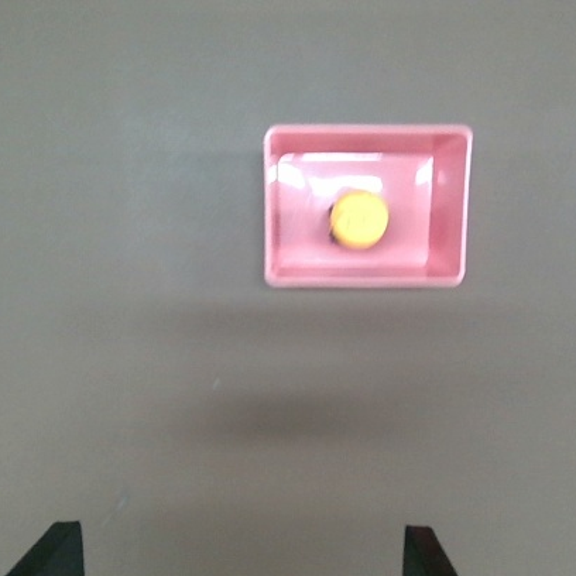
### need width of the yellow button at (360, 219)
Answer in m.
About 0.039 meters across.

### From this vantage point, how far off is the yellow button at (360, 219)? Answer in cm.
The camera is 37.1 centimeters from the yellow button at (360, 219).

